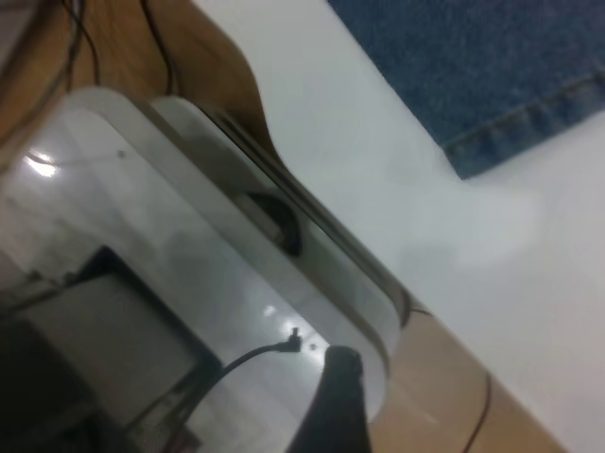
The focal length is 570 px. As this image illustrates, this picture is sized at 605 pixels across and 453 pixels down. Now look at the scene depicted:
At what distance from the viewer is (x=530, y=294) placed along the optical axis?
251mm

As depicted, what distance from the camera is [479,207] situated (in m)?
0.250

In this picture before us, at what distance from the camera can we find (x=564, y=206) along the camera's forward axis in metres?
0.241

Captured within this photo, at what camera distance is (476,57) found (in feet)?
0.783

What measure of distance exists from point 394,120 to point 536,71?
0.194ft

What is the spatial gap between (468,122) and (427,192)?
0.111 ft

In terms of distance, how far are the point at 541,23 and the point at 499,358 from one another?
0.144 m

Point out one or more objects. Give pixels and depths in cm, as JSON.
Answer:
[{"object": "hem", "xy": [527, 128], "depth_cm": 23.8}]

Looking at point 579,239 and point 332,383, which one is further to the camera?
point 579,239

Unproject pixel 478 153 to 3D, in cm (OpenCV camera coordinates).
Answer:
(7.7, -3.3, 24.4)

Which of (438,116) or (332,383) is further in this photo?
(438,116)

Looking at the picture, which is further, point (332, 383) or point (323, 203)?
point (323, 203)

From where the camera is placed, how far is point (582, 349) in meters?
0.250

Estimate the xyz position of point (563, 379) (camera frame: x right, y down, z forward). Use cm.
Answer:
(11.7, 6.5, 25.5)

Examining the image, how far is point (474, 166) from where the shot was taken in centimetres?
24.5

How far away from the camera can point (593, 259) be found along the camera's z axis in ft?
0.794

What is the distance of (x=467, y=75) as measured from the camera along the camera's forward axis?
0.791ft

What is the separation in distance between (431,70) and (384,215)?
66 millimetres
